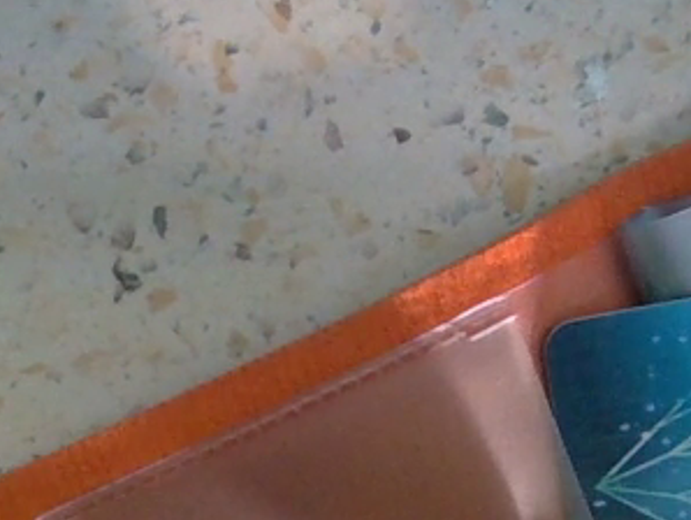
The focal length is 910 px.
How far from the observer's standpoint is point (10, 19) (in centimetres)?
8.2

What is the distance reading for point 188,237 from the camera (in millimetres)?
89

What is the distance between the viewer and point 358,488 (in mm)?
96

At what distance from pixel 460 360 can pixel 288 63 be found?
0.116 ft

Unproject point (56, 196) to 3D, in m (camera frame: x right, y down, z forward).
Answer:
(-0.028, -0.006, 0.085)

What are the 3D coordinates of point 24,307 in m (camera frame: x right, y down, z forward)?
(-0.031, 0.005, 0.085)

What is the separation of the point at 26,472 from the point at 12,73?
3.9 cm

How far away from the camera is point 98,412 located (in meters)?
0.088

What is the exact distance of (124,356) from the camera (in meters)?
0.088

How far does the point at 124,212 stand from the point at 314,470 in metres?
0.033

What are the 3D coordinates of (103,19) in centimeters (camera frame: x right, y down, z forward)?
(-2.3, -2.3, 8.4)

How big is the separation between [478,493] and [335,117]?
1.68 inches

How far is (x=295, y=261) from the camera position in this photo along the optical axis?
0.301 ft

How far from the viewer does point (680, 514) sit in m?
0.096

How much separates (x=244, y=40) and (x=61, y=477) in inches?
1.85

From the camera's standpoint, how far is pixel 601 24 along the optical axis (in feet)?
0.321

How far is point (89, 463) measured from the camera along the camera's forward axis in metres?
0.088

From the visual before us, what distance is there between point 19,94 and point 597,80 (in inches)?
2.31
